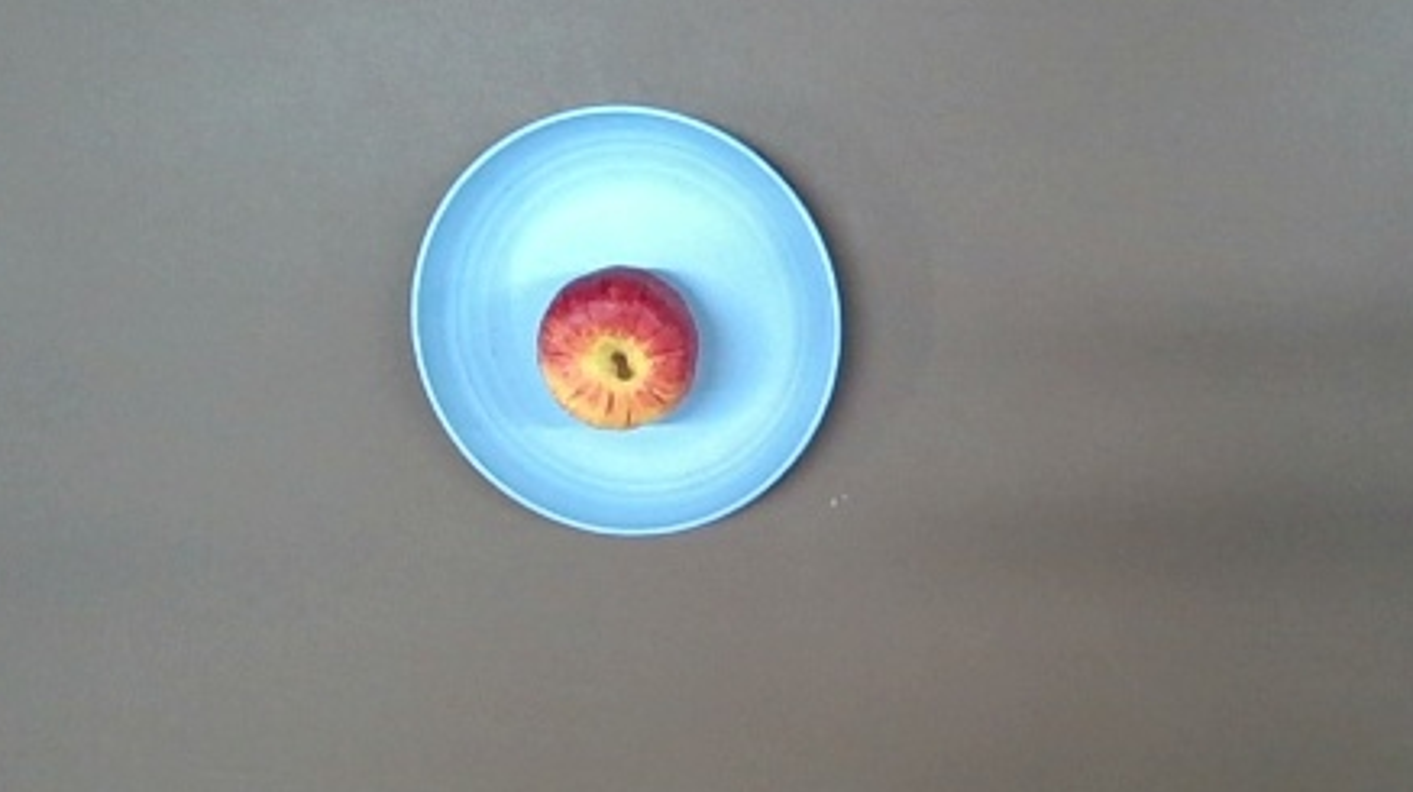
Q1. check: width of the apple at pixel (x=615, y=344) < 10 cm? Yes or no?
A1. Yes.

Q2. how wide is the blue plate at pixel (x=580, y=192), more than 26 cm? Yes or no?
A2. No.

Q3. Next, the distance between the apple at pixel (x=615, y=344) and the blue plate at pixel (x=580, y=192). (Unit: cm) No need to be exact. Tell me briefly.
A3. Looks like 9 cm.

